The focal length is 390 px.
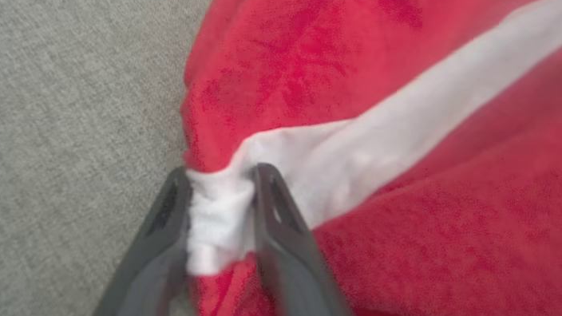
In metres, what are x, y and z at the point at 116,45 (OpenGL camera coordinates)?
(-0.051, 0.035, -0.115)

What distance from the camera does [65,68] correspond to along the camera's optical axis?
106 mm

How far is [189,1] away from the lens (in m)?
0.134

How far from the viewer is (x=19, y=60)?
0.102 meters

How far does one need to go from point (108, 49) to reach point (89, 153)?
3.7 centimetres

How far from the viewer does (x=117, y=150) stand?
3.87 inches

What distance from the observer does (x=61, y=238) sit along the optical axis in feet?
0.277

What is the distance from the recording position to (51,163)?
91 millimetres

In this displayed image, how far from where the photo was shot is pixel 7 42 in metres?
0.104

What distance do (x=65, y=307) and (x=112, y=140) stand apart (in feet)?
0.138

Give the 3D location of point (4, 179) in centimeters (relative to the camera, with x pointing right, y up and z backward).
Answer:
(-6.7, -0.6, -8.6)

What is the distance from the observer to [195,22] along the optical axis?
129 mm

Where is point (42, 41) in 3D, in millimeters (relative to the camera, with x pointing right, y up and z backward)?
(-71, 35, -108)

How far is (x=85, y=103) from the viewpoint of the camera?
4.02 inches

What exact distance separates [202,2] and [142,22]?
2.4 centimetres
